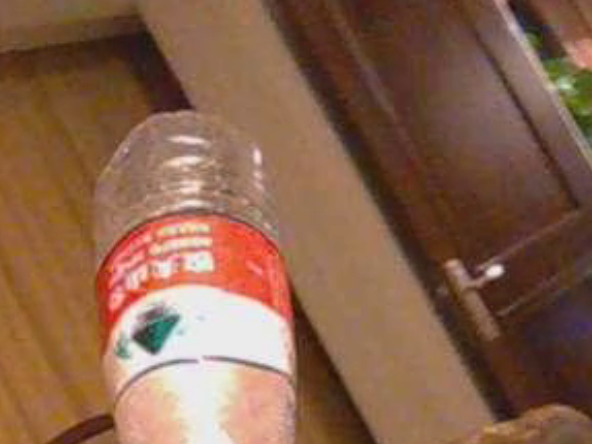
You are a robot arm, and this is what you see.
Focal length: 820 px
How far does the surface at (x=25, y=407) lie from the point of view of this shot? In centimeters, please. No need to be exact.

It's roughly 230 cm from the lens.

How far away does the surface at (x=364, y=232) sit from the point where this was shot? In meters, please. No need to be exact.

Somewhere near 2.45 m.

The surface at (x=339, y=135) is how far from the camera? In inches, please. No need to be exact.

96 in, roughly.

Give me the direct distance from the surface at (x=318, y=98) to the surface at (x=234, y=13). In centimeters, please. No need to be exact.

Estimated: 38 cm.

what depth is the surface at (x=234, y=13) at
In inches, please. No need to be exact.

About 99 in from the camera.

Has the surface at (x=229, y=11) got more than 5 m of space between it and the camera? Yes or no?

No

